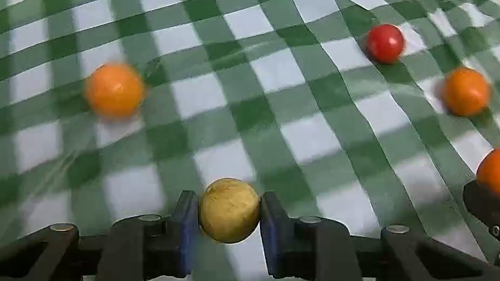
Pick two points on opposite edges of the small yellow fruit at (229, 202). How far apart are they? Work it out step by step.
Actual span ≈ 2.2 cm
Endpoints: (229, 178), (229, 243)
Span in the image = 243 - 178 = 65 px
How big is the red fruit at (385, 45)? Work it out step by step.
Actual span ≈ 3.1 cm
Endpoints: (385, 24), (385, 64)
Span in the image = 64 - 24 = 40 px
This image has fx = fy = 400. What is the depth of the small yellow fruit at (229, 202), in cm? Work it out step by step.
Depth = focal length * actual span / span in the image = 400 * 2.2 / 65 = 13.5 cm
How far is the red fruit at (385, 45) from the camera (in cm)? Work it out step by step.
Depth = focal length * actual span / span in the image = 400 * 3.1 / 40 = 31.0 cm
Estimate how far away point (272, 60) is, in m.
0.295
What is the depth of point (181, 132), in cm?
26.0
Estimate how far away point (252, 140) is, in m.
0.257
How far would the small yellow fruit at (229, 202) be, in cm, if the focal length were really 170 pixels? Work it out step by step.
Depth = focal length * actual span / span in the image = 170 * 2.2 / 65 = 5.8 cm
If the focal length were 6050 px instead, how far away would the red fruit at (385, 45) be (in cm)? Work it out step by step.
Depth = focal length * actual span / span in the image = 6050 * 3.1 / 40 = 468.9 cm
